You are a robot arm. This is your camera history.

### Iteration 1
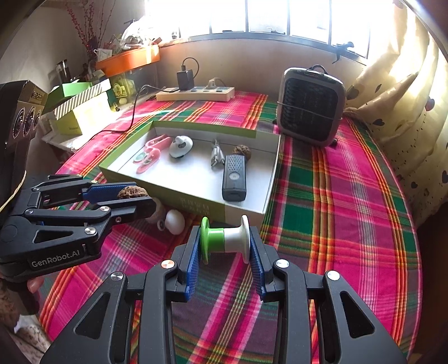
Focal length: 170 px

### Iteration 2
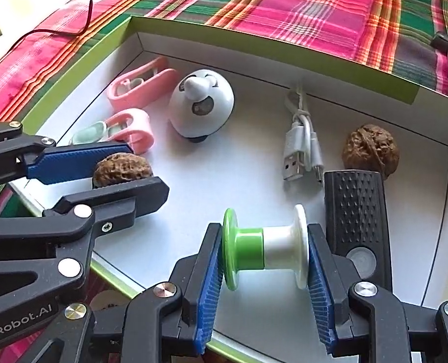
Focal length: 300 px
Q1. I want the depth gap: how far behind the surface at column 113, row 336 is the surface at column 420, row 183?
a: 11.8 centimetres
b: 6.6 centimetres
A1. b

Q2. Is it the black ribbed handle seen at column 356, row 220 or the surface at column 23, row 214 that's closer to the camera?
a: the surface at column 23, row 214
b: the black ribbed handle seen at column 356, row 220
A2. b

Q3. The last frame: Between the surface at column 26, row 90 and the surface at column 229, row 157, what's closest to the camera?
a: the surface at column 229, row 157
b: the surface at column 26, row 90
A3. a

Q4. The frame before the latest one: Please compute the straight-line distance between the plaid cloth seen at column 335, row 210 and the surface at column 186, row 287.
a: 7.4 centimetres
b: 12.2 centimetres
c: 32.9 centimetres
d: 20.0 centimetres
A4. d

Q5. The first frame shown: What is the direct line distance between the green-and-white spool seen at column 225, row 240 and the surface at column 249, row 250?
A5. 1.7 centimetres

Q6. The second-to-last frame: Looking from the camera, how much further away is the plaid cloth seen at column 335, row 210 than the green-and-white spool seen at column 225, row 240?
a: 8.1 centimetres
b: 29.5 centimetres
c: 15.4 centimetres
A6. a

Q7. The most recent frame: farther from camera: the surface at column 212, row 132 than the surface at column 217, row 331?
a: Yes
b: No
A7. a

